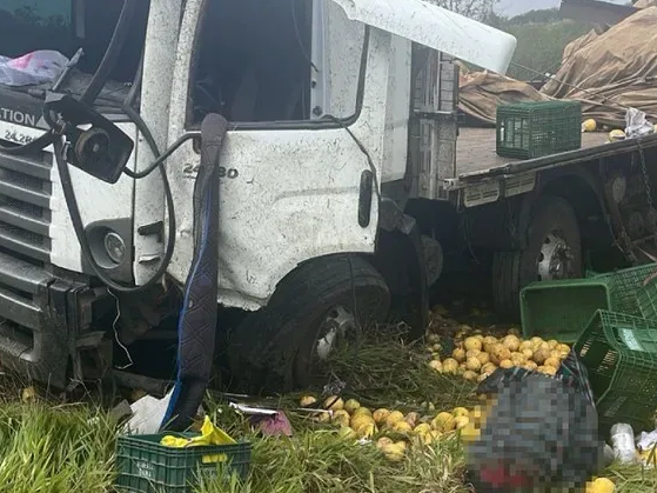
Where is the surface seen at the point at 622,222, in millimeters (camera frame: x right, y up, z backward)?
(2182, 176, -7671)

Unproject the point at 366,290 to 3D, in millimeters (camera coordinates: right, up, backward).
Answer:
(197, -226, -5475)

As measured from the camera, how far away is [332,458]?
4513 mm

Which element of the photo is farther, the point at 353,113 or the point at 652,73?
the point at 652,73

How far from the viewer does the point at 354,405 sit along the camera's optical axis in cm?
536

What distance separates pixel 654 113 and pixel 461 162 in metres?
2.84

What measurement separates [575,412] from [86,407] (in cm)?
223

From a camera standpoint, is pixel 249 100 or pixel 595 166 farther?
pixel 595 166

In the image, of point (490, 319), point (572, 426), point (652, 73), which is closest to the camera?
point (572, 426)

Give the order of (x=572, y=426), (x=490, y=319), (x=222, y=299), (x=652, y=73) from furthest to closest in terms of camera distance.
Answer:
(x=652, y=73) → (x=490, y=319) → (x=222, y=299) → (x=572, y=426)

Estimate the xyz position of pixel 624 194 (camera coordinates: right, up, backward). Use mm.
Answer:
(2212, 388, -7714)

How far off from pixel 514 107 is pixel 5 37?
118 inches

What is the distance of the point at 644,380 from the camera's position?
4813 millimetres

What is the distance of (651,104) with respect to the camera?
8702 millimetres

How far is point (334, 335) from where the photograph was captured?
216 inches

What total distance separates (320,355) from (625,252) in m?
3.22

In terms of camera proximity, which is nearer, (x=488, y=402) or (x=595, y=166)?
(x=488, y=402)

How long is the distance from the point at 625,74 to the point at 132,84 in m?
5.97

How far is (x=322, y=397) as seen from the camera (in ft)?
17.7

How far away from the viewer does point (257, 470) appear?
14.2 ft

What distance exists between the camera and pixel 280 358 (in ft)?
17.1

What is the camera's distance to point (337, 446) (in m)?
4.61

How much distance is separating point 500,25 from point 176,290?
13897 mm
